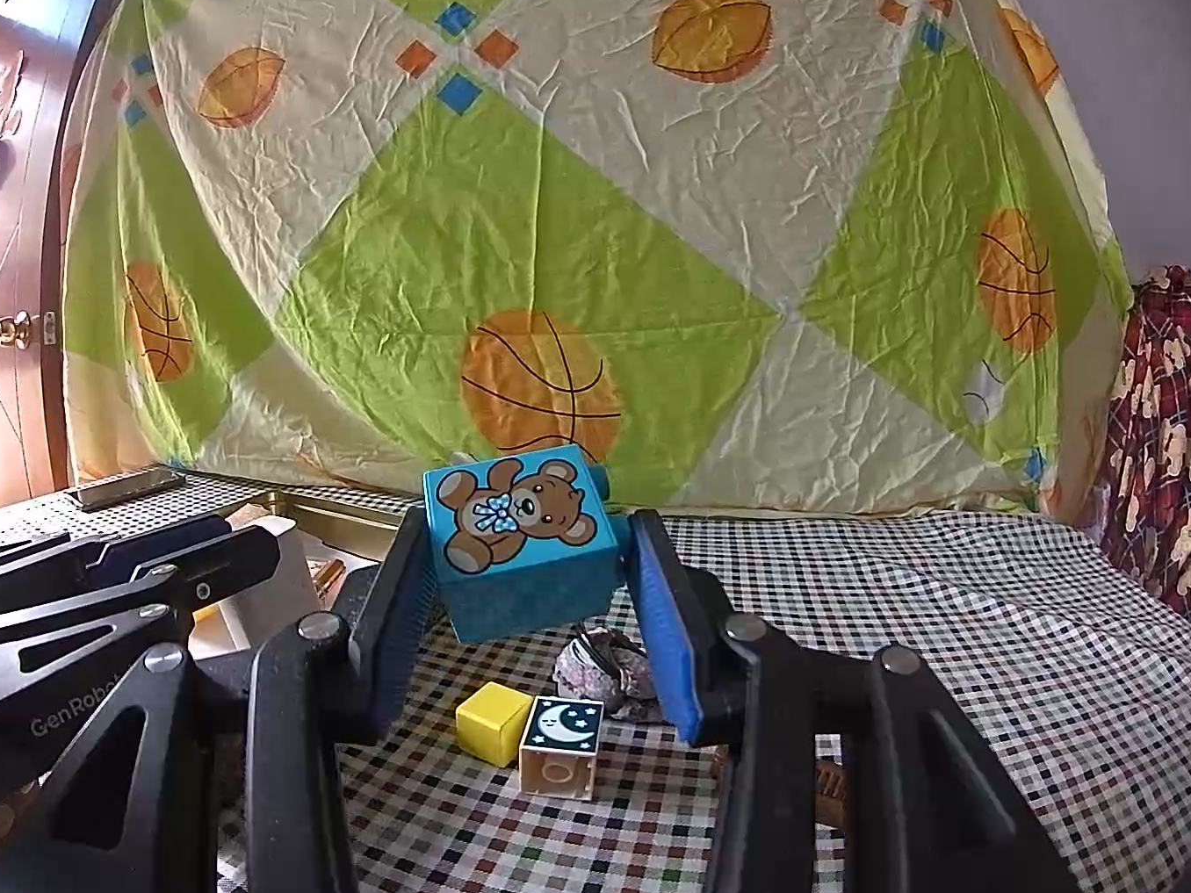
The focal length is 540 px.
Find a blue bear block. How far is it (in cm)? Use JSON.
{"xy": [523, 541], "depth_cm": 10.6}
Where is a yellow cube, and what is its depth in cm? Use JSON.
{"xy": [494, 716], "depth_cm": 20.5}
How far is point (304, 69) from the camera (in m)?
0.525
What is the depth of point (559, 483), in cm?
11.7
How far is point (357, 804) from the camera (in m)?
0.168
